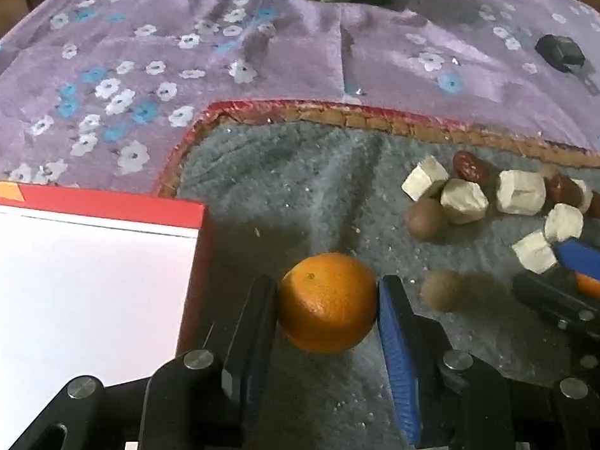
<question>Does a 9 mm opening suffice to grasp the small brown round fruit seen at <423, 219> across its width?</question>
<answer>nope</answer>
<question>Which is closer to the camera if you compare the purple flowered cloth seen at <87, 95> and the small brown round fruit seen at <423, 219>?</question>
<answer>the small brown round fruit</answer>
